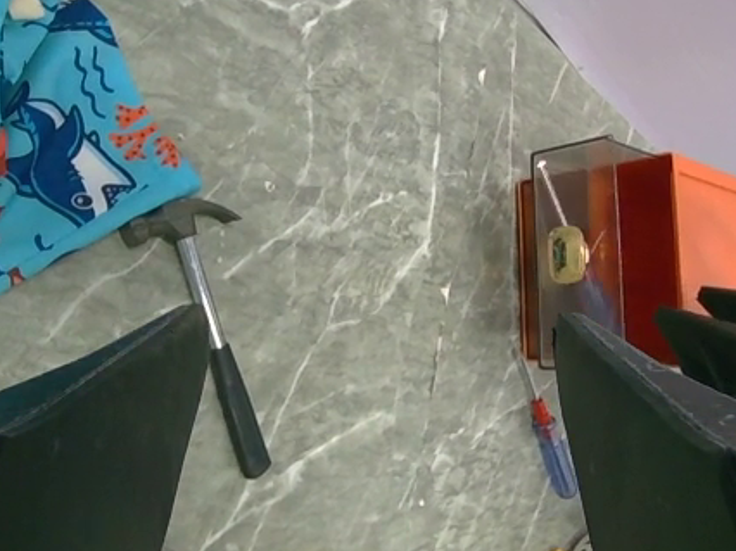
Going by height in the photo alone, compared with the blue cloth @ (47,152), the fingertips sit lower.
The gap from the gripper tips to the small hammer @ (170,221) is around 24.8 cm.
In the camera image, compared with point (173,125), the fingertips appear lower.
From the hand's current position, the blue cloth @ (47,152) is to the left.
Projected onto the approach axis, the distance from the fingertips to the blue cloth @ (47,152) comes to 15.9 cm.
